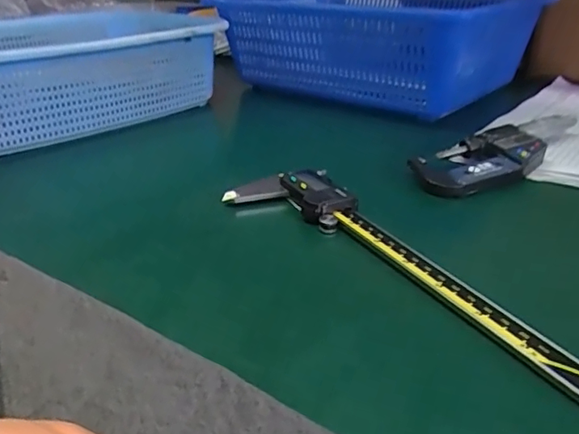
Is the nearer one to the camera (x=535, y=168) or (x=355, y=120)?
(x=535, y=168)

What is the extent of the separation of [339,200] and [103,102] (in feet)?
0.89

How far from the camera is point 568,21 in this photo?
22.27 inches

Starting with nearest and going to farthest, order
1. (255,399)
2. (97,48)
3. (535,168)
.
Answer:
(255,399)
(535,168)
(97,48)

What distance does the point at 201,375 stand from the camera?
20.3 centimetres

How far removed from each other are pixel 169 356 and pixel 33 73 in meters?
0.31

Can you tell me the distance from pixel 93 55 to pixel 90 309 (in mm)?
278

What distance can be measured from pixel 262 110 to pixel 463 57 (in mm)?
239

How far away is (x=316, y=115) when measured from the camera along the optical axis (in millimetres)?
588

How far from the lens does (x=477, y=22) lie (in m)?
0.42

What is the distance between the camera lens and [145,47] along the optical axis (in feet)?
1.58

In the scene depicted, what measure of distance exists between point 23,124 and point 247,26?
24.8 centimetres

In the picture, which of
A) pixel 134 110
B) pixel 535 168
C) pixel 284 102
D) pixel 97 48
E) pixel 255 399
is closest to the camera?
pixel 255 399

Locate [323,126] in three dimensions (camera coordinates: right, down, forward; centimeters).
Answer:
(3.8, -10.2, 58.3)

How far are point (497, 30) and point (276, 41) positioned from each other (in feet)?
0.72

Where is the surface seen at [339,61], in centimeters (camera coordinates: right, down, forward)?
(5.0, -15.8, 52.3)

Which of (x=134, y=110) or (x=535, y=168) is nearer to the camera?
(x=535, y=168)

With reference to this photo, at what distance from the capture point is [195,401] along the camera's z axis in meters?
0.20

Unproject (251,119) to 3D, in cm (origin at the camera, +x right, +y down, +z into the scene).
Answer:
(-4.5, -11.9, 63.0)

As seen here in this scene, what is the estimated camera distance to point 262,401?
0.19 meters

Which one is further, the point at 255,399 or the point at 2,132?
the point at 2,132

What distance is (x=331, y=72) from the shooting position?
1.766ft

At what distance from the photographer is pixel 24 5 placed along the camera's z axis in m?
0.98
